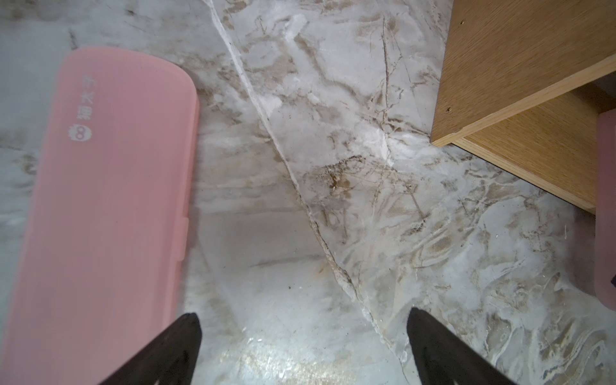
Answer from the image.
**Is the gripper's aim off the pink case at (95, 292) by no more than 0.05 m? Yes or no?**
no

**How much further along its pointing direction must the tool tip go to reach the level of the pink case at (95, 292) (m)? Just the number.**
0.031

